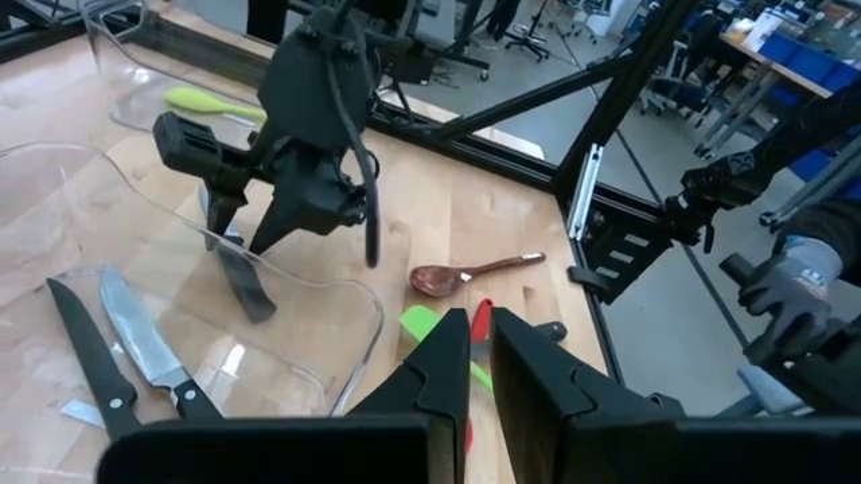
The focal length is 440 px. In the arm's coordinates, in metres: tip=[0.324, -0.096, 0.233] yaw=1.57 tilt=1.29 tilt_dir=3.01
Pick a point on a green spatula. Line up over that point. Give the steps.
Green spatula: pixel (420, 320)
Going straight down, the gripper lands: below the picture
Gap right in the picture ≈ 0.056 m
Gap up in the picture ≈ 0.186 m
Picture right, in the arm's axes = (cos(yaw), sin(yaw)) = (cos(1.57), sin(1.57)) = (0.001, 1.000)
Picture up, in the arm's axes = (-sin(yaw), cos(yaw)) = (-1.000, 0.001)
Move = gap right · picture right + gap up · picture up = 0.056 · (0.001, 1.000) + 0.186 · (-1.000, 0.001) = (-0.186, 0.056) m
Goal = tip + move = (0.324, -0.096) + (-0.186, 0.056) = (0.138, -0.040) m
Length of the move = √((-0.186)² + 0.056²) = 0.194 m
Already lined up (within 0.02 m)? 0.194 ≥ 0.02, so no
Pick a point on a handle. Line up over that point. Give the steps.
Handle: pixel (195, 408)
Going straight down, the gripper lands: below the picture
Gap right in the picture ≈ -0.085 m
Gap up in the picture ≈ 0.077 m
Picture right, in the arm's axes = (cos(yaw), sin(yaw)) = (cos(1.57), sin(1.57)) = (0.001, 1.000)
Picture up, in the arm's axes = (-sin(yaw), cos(yaw)) = (-1.000, 0.001)
Move = gap right · picture right + gap up · picture up = -0.085 · (0.001, 1.000) + 0.077 · (-1.000, 0.001) = (-0.077, -0.085) m
Goal = tip + move = (0.324, -0.096) + (-0.077, -0.085) = (0.247, -0.181) m
Length of the move = √((-0.077)² + (-0.085)²) = 0.115 m
Already lined up (within 0.02 m)? 0.115 ≥ 0.02, so no
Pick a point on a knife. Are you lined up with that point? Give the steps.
Knife: pixel (154, 356)
Going straight down, the gripper lands: below the picture
Gap right in the picture ≈ -0.124 m
Gap up in the picture ≈ 0.108 m
Picture right, in the arm's axes = (cos(yaw), sin(yaw)) = (cos(1.57), sin(1.57)) = (0.001, 1.000)
Picture up, in the arm's axes = (-sin(yaw), cos(yaw)) = (-1.000, 0.001)
Move = gap right · picture right + gap up · picture up = -0.124 · (0.001, 1.000) + 0.108 · (-1.000, 0.001) = (-0.108, -0.124) m
Goal = tip + move = (0.324, -0.096) + (-0.108, -0.124) = (0.216, -0.220) m
Length of the move = √((-0.108)² + (-0.124)²) = 0.164 m
Lined up (within 0.02 m)? 0.164 ≥ 0.02, so no
